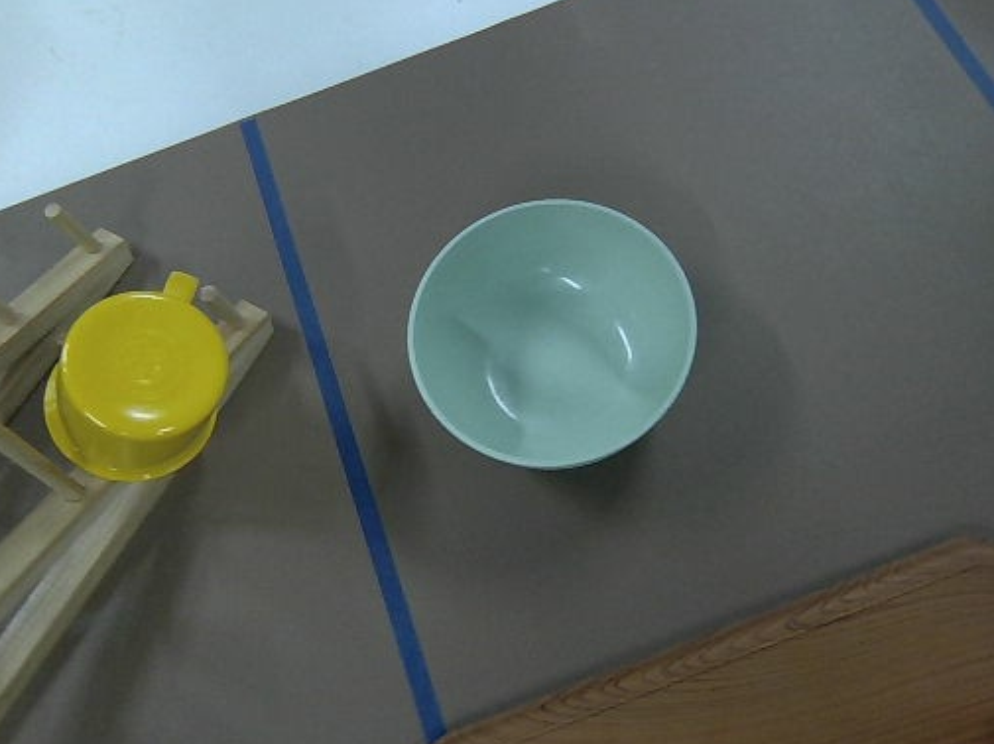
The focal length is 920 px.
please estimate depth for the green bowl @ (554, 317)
Approximately 47.7 centimetres
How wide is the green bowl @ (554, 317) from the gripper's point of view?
Approximately 13.4 centimetres
